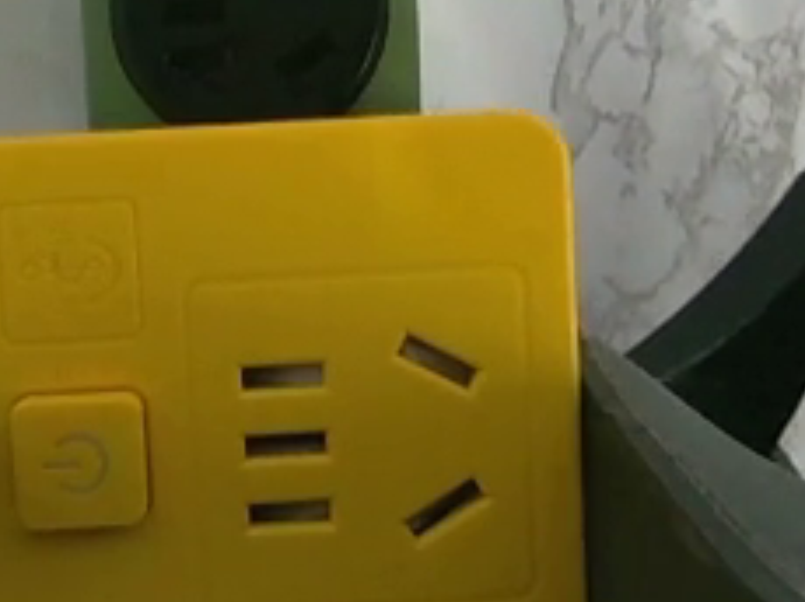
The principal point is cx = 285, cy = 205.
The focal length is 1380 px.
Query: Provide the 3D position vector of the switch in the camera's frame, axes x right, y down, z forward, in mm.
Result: -19, 21, 121
